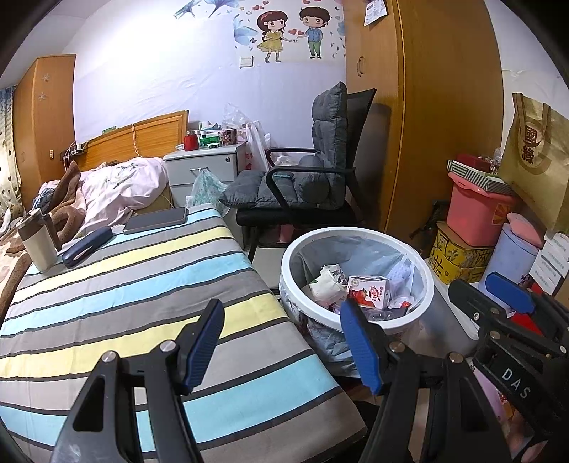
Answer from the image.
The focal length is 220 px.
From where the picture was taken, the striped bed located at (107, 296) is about 25 centimeters away.
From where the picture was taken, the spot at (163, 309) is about 24 centimeters away.
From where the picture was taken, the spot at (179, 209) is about 47 centimeters away.
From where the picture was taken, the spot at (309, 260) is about 39 centimeters away.
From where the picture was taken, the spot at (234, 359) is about 19 centimeters away.
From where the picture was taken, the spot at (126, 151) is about 121 centimeters away.
